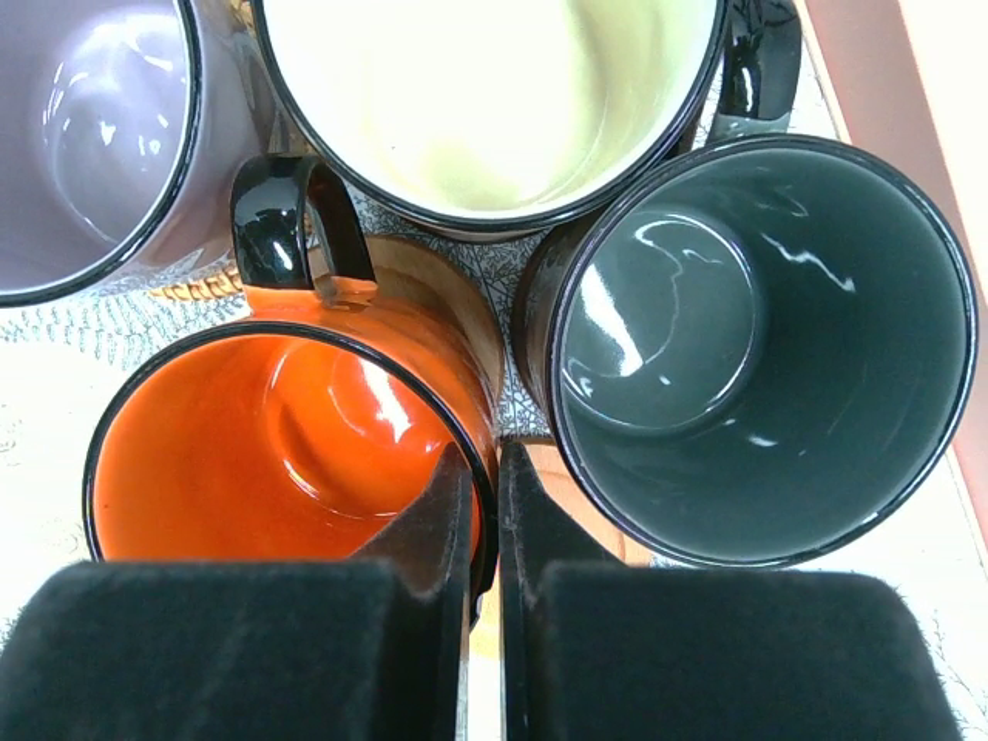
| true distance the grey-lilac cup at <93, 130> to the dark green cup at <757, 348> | 9 inches |
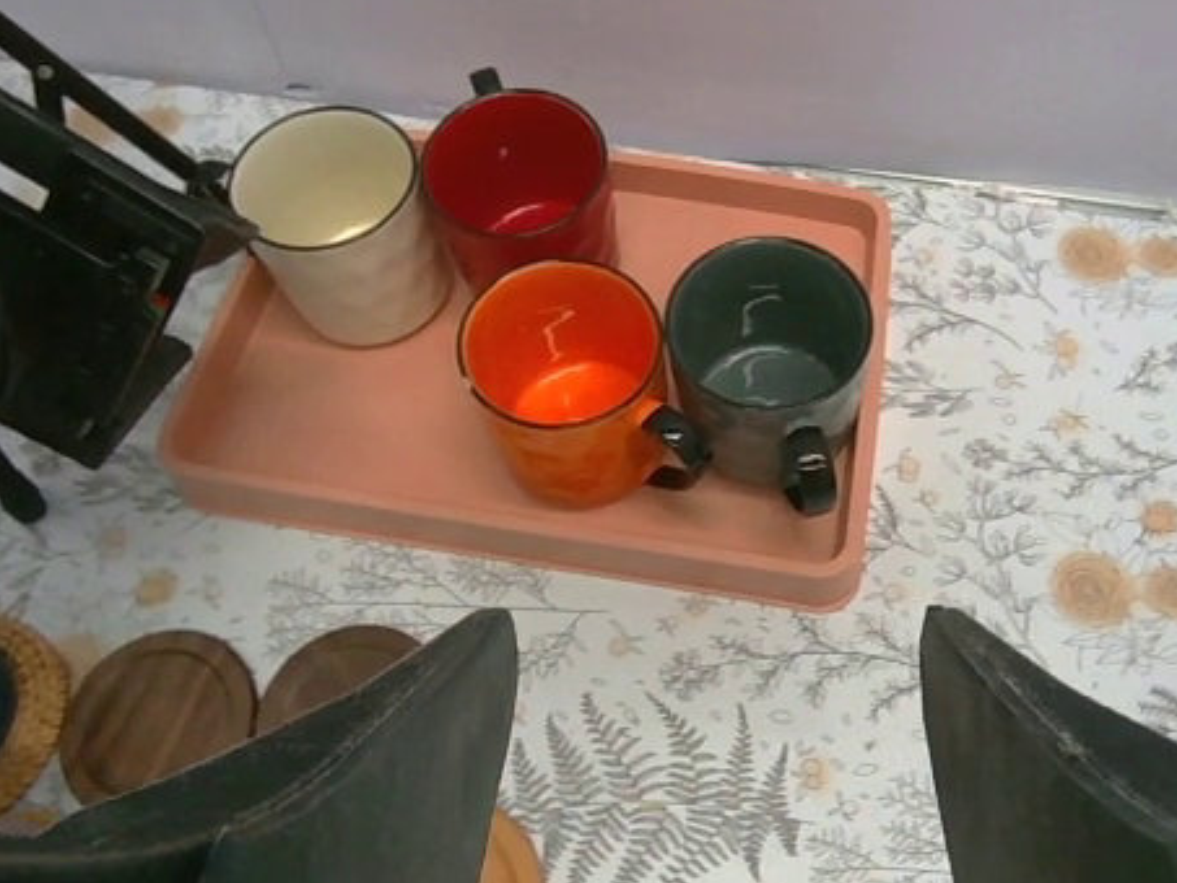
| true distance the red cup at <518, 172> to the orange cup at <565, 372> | 4 inches |
